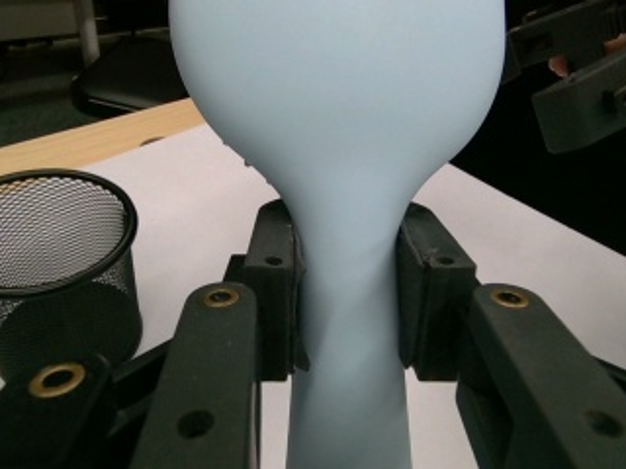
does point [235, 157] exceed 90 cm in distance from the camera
No

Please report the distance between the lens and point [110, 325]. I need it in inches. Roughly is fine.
Approximately 9 in

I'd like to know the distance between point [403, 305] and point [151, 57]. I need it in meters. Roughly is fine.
Approximately 1.17 m

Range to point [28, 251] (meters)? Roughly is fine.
Approximately 0.24 m

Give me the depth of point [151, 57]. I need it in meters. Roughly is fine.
Approximately 1.08 m

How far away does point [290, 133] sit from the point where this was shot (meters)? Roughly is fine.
Approximately 0.08 m

